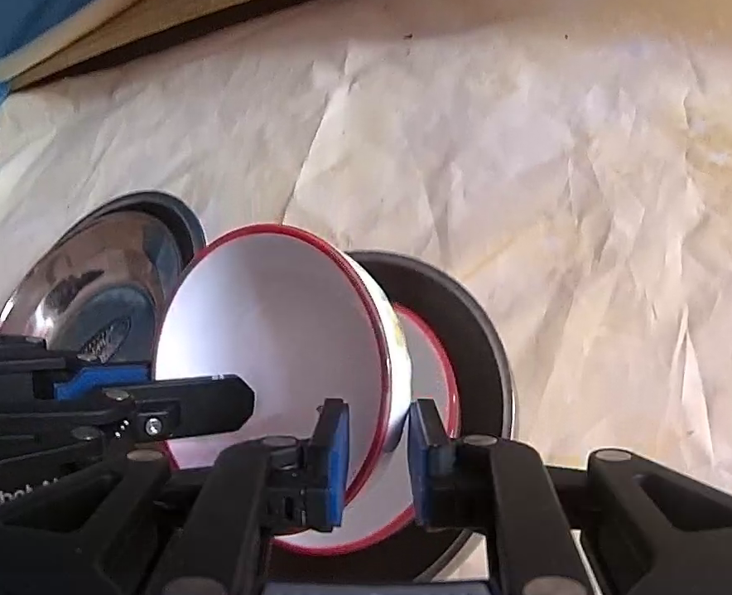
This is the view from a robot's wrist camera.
Between the dark round dish at <484, 319> and the spot at pixel <339, 194>, the one lying at greater depth is the spot at pixel <339, 194>.
The distance from the spot at pixel <728, 101> to the spot at pixel <339, 194> is 0.19 m.
The depth of the spot at pixel <87, 345> is 0.33 m.
A straight line from the dark round dish at <484, 319> to the spot at pixel <87, 345> would be 0.25 m long.
The camera depth at the spot at pixel <352, 549> is 0.15 m.
From the look of it, the spot at pixel <21, 20> is 0.45 m from the camera.
